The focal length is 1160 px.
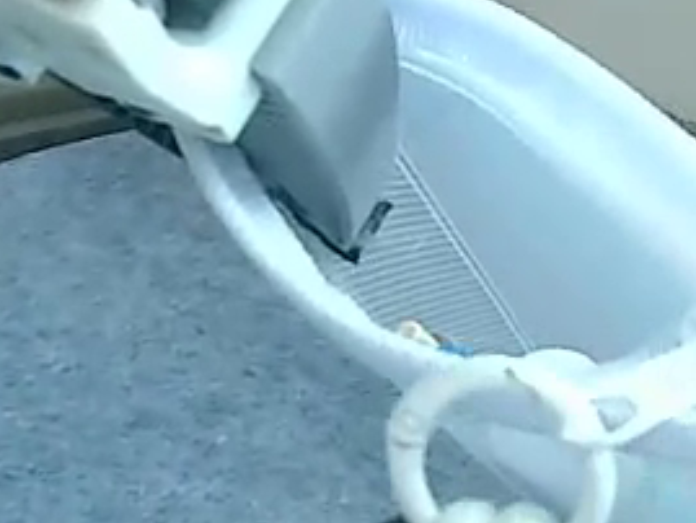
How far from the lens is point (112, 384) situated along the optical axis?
1.385 ft

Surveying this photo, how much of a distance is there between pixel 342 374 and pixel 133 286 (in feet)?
0.37

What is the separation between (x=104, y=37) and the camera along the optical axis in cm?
12.9

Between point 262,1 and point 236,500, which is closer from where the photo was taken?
point 262,1

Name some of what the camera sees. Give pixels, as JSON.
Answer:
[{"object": "slider", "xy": [661, 376]}]

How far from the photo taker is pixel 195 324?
18.05 inches

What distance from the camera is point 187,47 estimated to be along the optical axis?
5.40 inches

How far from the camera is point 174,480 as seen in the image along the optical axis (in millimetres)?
371

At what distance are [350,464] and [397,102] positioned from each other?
0.21m

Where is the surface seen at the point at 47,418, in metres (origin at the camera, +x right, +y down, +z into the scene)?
(-0.098, 0.052, 0.406)

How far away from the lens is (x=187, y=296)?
0.48m

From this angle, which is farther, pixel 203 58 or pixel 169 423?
pixel 169 423

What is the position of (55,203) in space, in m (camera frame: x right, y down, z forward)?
(-0.133, -0.026, 0.578)

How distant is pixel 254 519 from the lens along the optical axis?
0.35m

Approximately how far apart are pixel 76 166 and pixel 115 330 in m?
0.18

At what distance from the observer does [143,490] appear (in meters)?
0.37
